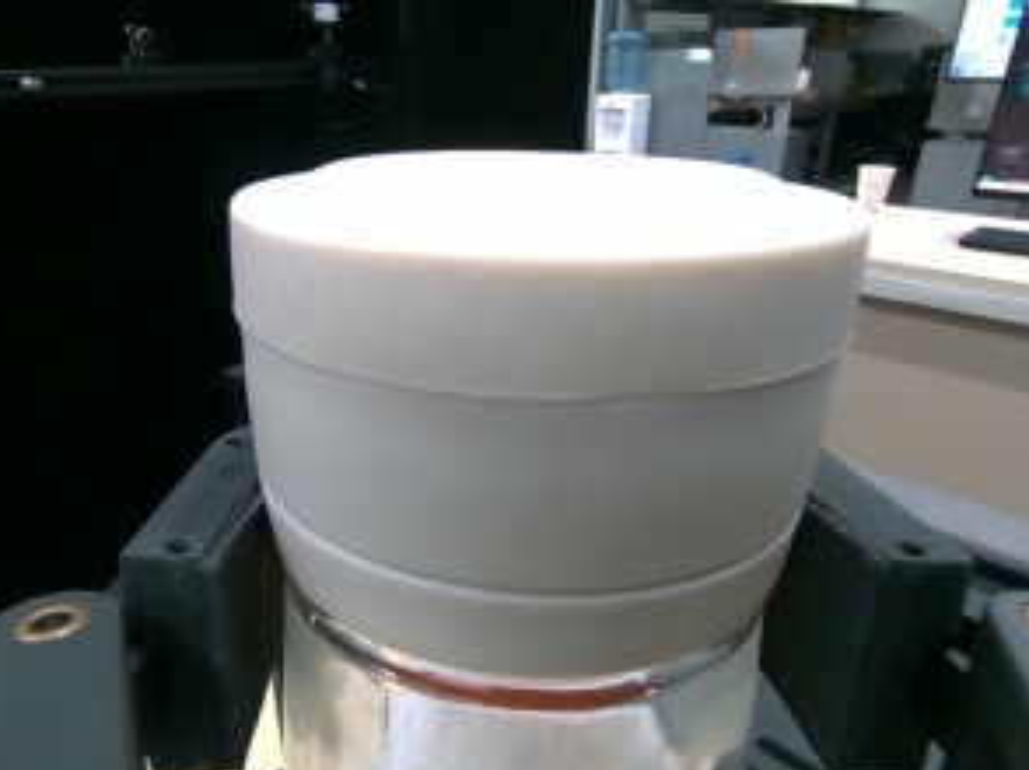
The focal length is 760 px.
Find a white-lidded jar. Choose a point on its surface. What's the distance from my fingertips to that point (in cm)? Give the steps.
Where the fingertips would meet: at (500, 465), depth ≈ 11.2 cm
White-lidded jar: at (547, 323), depth ≈ 5.5 cm
Ahead = object depth - fingertip depth = 5.5 - 11.2 = -5.7 cm
Right of the fingertips ≈ -0.1 cm
Down from the fingertips ≈ -1.4 cm
Distance = sqrt(ahead^2 + right^2 + down^2) = sqrt((-5.7)^2 + (-0.1)^2 + (-1.4)^2) = 5.9 cm
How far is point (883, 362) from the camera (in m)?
1.45
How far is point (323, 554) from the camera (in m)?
0.07
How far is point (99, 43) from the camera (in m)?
1.14
